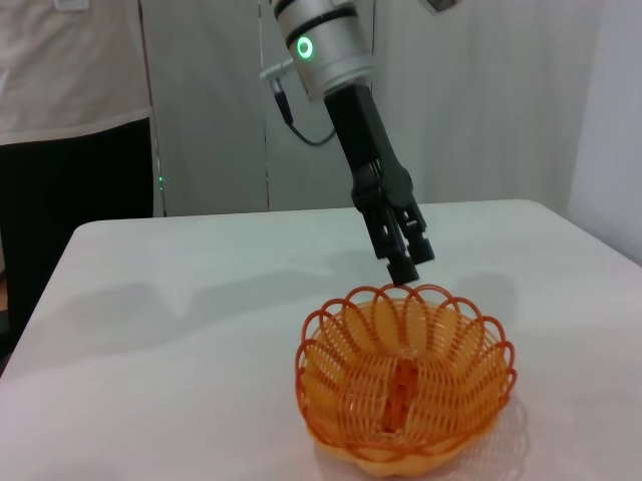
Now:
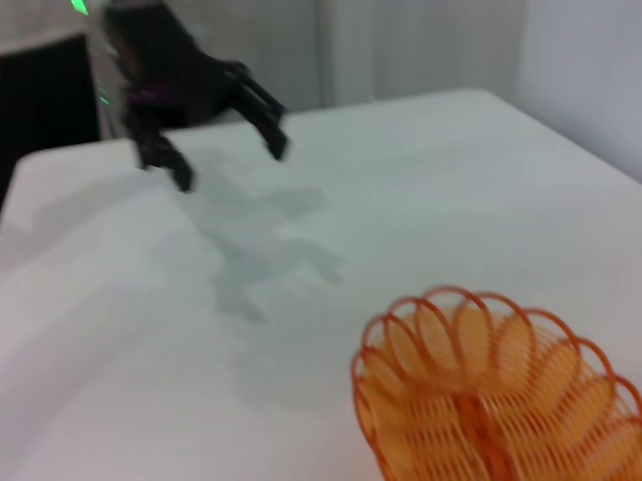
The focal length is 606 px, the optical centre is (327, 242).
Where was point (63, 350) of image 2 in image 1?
[89, 412]
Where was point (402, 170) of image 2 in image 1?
[451, 271]
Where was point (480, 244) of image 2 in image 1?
[533, 352]
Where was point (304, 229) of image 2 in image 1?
hidden
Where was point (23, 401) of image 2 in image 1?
[40, 460]
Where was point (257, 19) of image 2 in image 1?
[315, 126]
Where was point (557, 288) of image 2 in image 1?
[616, 407]
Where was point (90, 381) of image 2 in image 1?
[111, 448]
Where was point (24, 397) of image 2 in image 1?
[41, 456]
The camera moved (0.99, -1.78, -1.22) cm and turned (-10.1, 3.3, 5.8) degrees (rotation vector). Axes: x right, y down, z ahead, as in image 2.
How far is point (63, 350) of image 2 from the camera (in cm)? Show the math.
Same point in image 1: (89, 412)
Lens distortion: small
Corrected for the turn = (89, 412) rotated by (10.1, -3.3, -5.8) degrees = (70, 328)
Shift in y = 328 - 350 = -22 px
Pixels from centre = 328 - 242 = 86 px
Depth = (focal length × move down - pixels from centre × move ahead) / shift = (606 × (-1.78) - 86 × (-1.22)) / (-22) = (-1078.68 - (-104.92)) / (-22) = -973.76 / (-22) = 44.3 cm
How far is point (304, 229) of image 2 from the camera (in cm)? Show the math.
Same point in image 1: hidden, so can't triangulate
Estimated depth ≈ 56.3 cm
